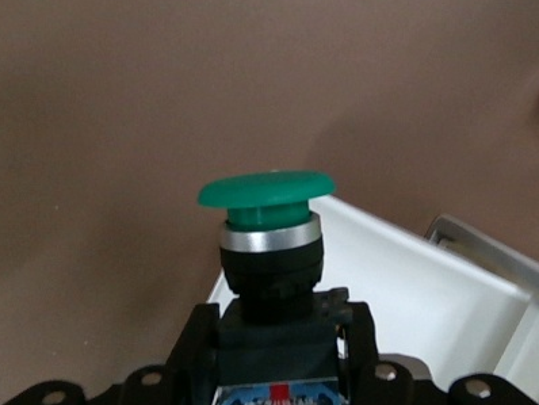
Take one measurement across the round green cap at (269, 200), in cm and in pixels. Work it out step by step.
Physical size ~ 3.1 cm
Endpoints: (219, 207), (331, 192)
Size in pixels = sqrt((331 - 219)**2 + (207 - 192)**2) = 113 px
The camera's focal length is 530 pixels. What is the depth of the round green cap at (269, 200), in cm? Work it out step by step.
Distance from the camera = focal length * physical size / size in pixels = 530 * 3.1 / 113 = 14.5 cm
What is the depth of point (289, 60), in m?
0.404
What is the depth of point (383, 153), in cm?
42.0
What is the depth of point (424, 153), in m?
0.424
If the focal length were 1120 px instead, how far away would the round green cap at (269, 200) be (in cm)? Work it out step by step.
Distance from the camera = focal length * physical size / size in pixels = 1120 * 3.1 / 113 = 30.7 cm
